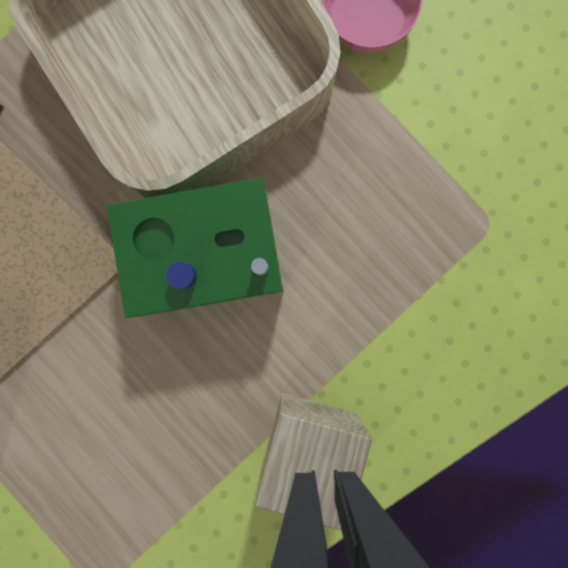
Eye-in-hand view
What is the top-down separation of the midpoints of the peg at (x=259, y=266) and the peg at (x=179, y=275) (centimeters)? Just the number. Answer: 5
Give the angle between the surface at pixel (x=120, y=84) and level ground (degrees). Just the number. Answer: 0
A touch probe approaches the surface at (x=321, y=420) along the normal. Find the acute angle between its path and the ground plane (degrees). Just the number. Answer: 1
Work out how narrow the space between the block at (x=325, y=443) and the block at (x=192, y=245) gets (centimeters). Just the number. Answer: 7
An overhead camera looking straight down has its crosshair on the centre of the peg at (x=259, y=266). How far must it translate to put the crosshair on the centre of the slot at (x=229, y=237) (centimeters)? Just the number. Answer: 3
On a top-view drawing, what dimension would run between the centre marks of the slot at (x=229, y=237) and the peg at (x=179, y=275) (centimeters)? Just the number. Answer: 4
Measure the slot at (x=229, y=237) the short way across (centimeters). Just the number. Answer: 1
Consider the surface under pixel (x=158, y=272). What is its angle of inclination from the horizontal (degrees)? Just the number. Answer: 0
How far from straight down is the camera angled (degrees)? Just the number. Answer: 2
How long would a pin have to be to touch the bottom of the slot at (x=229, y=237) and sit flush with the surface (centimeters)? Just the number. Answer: 1
